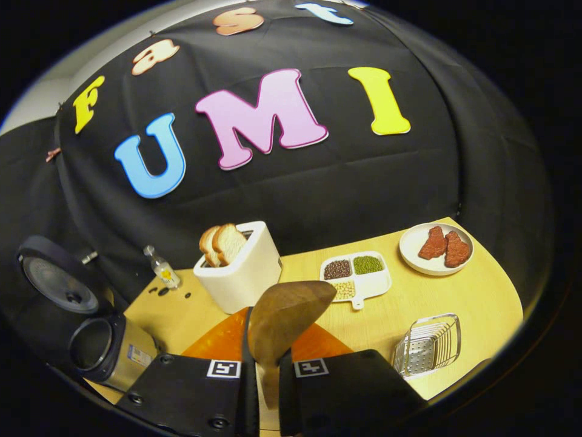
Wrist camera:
the toaster located at (x=239, y=274) depth (from camera) (inches): 14
depth of point (x=135, y=345) (inches): 8
the wooden spoon located at (x=287, y=318) z-depth (inches): 3
deeper object, point (x=283, y=292) vs point (x=171, y=115): point (x=171, y=115)
est. distance the wooden spoon located at (x=287, y=318) to point (x=384, y=255) (inches): 19
depth to point (x=332, y=167) (inches): 23
point (x=384, y=255) distance from lens (inches): 19
distance camera to point (x=357, y=138) (inches): 22
